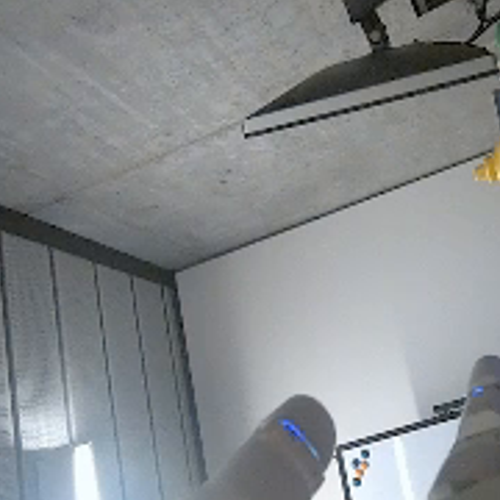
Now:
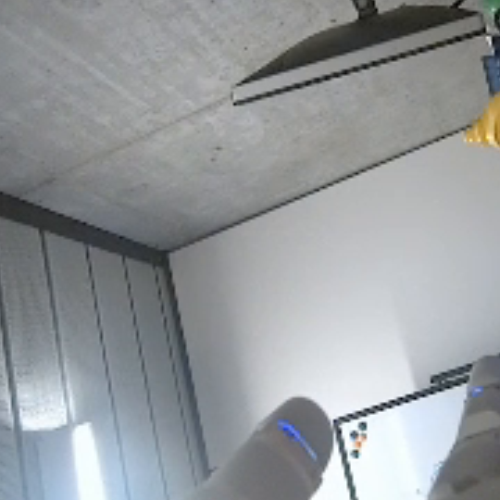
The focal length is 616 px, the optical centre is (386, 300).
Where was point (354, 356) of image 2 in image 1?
[357, 378]
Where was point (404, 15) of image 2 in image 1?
[418, 51]
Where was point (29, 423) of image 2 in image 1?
[29, 433]
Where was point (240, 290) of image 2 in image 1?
[246, 312]
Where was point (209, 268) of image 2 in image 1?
[216, 288]
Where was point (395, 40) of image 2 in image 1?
[410, 77]
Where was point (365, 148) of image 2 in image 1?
[374, 175]
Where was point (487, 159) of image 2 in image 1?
[497, 191]
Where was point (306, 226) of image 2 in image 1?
[314, 250]
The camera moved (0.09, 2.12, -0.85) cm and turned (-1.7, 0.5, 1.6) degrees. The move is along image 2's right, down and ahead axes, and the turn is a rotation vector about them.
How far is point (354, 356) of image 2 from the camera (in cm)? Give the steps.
Match in image 1: (357, 378)
Lens distortion: small, but non-square pixels can throw off triangulation
Depth by eye ≈ 228.5 cm
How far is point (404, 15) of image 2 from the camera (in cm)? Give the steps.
Match in image 1: (418, 51)
Lens distortion: small, but non-square pixels can throw off triangulation
Depth by eye ≈ 93.5 cm
